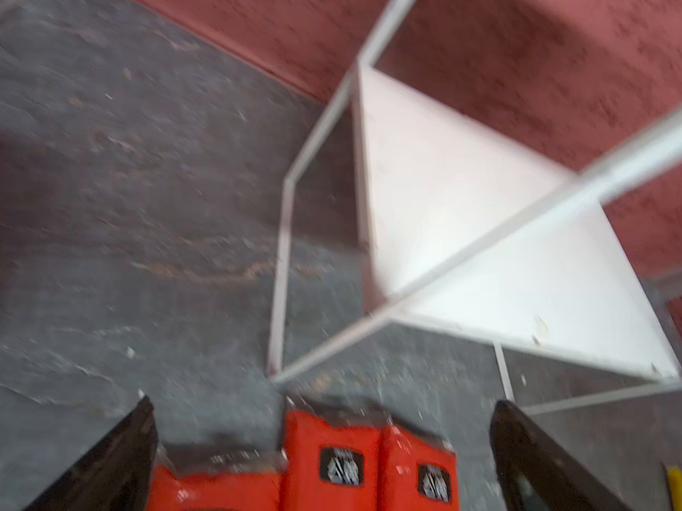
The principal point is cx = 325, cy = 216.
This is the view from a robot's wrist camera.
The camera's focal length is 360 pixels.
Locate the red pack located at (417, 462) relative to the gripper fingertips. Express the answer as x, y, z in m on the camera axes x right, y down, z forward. (0.076, 0.132, 0.192)
